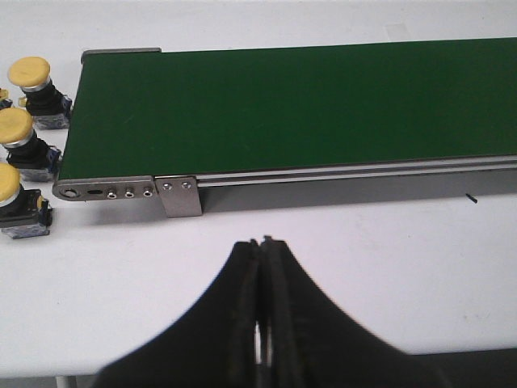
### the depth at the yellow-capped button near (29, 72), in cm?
37.8 centimeters.

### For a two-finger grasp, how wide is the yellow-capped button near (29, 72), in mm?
36 millimeters.

